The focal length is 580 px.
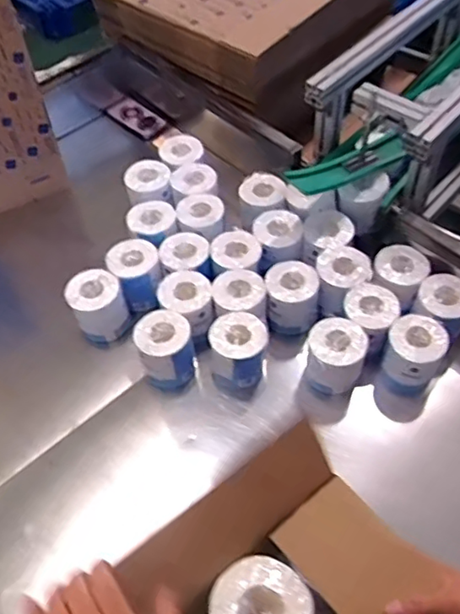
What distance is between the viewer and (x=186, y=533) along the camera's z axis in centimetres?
54.4

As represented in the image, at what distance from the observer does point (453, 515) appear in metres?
1.003

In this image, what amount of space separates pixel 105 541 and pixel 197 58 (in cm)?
114.3

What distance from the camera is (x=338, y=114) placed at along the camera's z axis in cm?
123.3

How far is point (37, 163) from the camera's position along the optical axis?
4.486 ft

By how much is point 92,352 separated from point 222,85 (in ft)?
2.485

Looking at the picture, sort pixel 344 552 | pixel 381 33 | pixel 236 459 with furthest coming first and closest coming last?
pixel 381 33 → pixel 236 459 → pixel 344 552

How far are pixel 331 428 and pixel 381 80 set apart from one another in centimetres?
132.7

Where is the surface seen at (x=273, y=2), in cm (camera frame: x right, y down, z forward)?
(11.0, -75.5, 149.6)

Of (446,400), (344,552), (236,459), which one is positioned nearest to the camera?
(344,552)

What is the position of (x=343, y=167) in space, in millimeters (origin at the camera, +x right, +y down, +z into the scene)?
(233, -286, 1214)

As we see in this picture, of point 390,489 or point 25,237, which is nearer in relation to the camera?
point 390,489

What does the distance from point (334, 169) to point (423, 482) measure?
2.075ft

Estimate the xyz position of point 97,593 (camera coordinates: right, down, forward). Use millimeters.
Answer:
(-108, 232, 455)

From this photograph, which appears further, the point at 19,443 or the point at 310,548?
the point at 19,443

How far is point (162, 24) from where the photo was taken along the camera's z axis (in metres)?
1.474

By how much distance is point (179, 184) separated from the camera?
130.3 centimetres

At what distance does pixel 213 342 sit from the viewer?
102.4cm

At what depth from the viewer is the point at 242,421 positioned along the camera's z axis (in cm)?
104.2

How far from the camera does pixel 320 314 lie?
1177 mm

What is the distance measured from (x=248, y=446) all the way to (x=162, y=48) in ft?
3.425

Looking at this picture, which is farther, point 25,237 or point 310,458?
point 25,237

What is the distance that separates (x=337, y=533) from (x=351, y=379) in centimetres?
49.3
